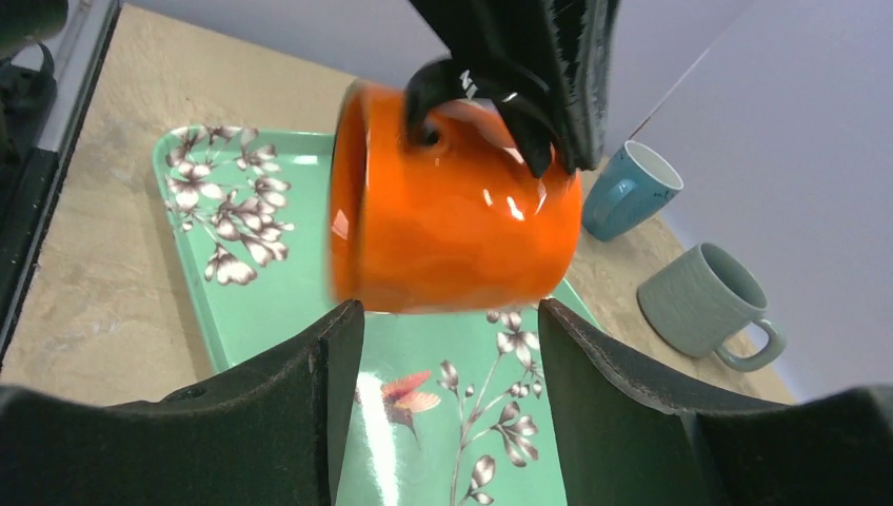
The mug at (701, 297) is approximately 11.5 centimeters in width.
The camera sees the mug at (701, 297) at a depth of 44.6 centimeters.
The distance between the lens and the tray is 31.1 centimeters.
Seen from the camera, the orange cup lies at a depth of 14.2 centimeters.
